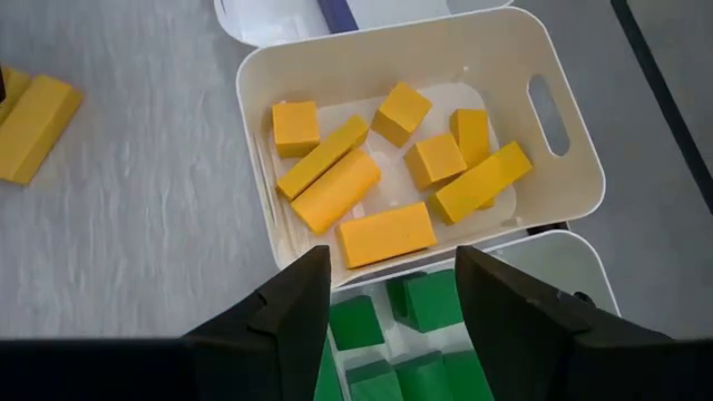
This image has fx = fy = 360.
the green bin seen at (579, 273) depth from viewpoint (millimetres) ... 211
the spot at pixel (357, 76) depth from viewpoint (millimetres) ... 253
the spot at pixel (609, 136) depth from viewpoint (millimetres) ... 1232
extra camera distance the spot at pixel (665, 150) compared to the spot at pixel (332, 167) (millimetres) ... 993
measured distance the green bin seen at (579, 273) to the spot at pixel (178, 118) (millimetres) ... 292
